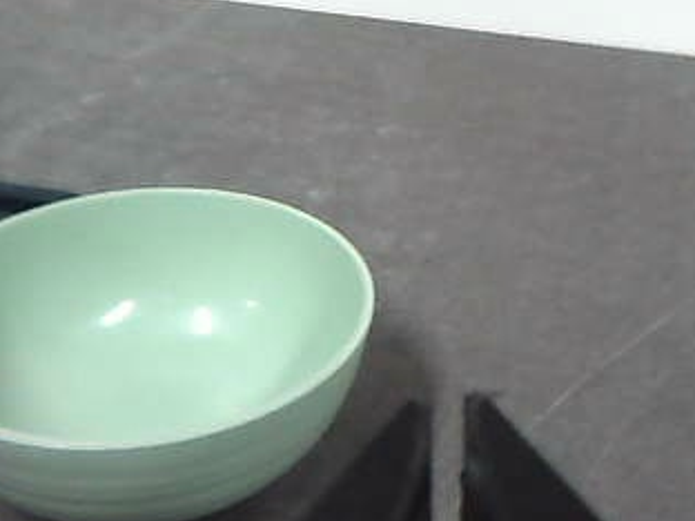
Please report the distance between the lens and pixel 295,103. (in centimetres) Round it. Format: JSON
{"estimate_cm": 59}

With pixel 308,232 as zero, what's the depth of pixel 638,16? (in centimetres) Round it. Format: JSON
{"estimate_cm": 33}

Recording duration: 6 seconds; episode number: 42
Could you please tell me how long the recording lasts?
The recording lasts 6 seconds.

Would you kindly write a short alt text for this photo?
An empty pale green bowl sits on a grey surface near the dark tips of a gripper.

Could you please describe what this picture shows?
The picture shows a shiny light green bowl on a grey, lightly scratched surface, with blurry dark gripper fingers at the bottom and a dark object partly visible behind the bowl.

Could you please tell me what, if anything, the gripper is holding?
Nothing; it looks empty.

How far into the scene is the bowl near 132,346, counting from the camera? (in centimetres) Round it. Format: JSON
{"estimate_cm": 37}

